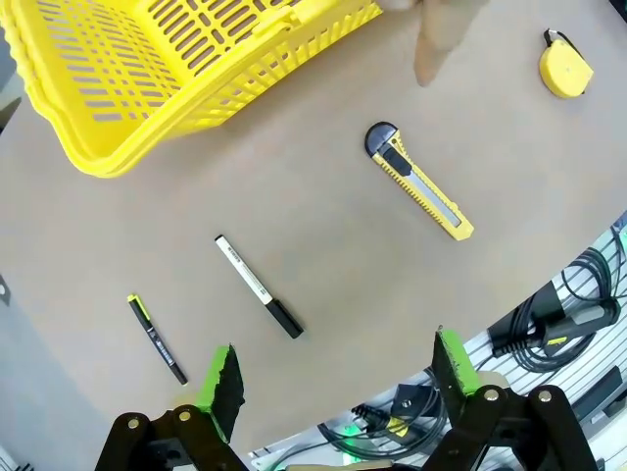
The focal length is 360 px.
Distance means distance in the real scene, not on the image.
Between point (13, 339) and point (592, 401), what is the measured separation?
244.2 centimetres

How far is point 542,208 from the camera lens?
33.2 cm

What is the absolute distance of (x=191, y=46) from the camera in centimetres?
31.7

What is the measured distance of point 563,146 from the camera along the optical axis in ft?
1.031

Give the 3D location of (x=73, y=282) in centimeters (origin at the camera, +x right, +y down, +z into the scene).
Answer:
(-31.9, 5.8, 39.9)

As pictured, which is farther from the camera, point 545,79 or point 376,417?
point 376,417

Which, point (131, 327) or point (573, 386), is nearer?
point (131, 327)

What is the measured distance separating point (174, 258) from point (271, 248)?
11.3cm

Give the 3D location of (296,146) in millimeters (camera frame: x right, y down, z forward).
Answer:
(-15, -90, 340)

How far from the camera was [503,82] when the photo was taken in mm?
307

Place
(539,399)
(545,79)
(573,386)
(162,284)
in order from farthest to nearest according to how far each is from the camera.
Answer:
(573,386) → (162,284) → (545,79) → (539,399)

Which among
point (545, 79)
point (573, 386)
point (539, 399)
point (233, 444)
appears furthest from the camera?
point (573, 386)

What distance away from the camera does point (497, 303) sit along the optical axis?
0.360 m

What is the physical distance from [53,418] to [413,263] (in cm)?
224.7

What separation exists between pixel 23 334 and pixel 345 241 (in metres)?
1.948

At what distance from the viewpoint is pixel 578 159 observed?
315 millimetres

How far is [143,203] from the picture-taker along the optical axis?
0.366 meters

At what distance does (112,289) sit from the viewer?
39.5cm

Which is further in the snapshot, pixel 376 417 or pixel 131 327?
pixel 376 417

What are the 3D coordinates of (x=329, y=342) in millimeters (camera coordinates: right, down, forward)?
(20, 117, 386)

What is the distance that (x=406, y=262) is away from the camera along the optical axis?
0.358m

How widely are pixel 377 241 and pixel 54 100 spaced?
0.306 metres

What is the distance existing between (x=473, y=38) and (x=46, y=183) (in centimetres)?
53.8
